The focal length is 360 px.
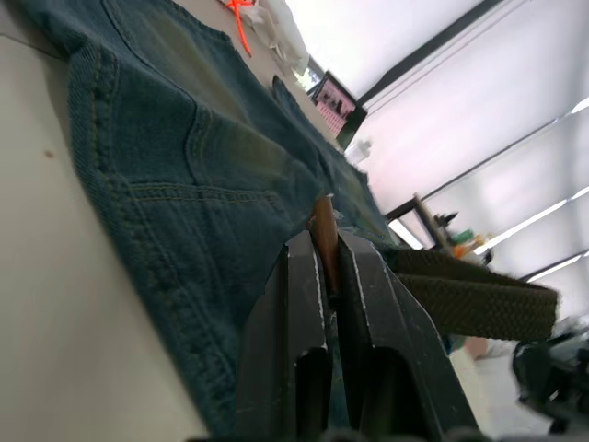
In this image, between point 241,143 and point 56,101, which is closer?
point 56,101

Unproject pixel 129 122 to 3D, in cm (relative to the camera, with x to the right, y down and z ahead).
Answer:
(-7.6, -4.4, 16.7)

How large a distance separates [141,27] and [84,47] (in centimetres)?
10.8

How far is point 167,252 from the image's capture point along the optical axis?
144 mm

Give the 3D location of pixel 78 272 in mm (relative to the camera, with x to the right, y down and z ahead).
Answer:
(-69, 18, 116)

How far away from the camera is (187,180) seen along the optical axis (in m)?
0.183

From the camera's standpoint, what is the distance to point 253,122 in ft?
1.060

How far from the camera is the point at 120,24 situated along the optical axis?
0.222 m

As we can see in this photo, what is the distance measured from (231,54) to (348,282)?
37.8 cm

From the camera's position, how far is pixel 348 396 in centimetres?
6.9

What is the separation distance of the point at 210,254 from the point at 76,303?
0.062m

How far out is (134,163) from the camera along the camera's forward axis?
0.516 ft

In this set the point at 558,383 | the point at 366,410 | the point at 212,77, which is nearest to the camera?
the point at 366,410

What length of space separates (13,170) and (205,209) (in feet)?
0.266

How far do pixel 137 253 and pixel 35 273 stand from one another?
0.035m

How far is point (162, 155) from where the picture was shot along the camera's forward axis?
17.6 centimetres

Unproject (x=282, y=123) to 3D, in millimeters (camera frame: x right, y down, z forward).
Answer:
(-13, -97, 380)

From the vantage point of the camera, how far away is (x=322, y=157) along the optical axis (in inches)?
16.66

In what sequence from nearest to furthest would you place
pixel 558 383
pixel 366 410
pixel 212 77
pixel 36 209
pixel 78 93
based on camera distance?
pixel 366 410 < pixel 36 209 < pixel 78 93 < pixel 558 383 < pixel 212 77

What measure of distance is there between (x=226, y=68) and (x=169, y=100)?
0.188 metres

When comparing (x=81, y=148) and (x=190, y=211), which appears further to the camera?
(x=190, y=211)

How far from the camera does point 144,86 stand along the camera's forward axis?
0.176 m

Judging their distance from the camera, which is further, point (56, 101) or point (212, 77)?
point (212, 77)
